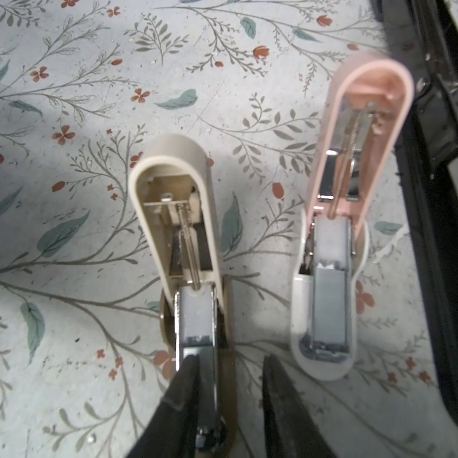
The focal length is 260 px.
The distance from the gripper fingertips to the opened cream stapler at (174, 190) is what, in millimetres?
approximately 64 millimetres
